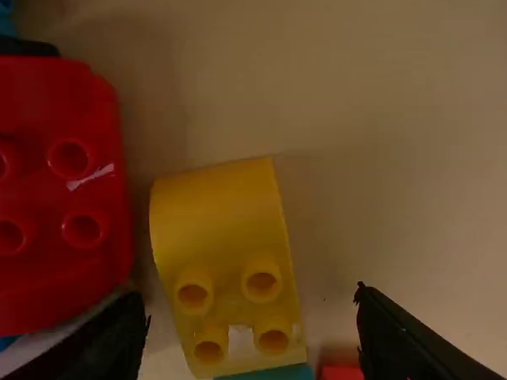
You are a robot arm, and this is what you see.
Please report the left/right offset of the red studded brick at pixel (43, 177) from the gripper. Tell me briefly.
About 1.7 in to the left, I think.
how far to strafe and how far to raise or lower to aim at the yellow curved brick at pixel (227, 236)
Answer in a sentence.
Shift it 0.2 in to the left and 1.1 in up.
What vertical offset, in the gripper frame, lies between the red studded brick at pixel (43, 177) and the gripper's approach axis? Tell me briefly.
Around 1.8 in up, I think.
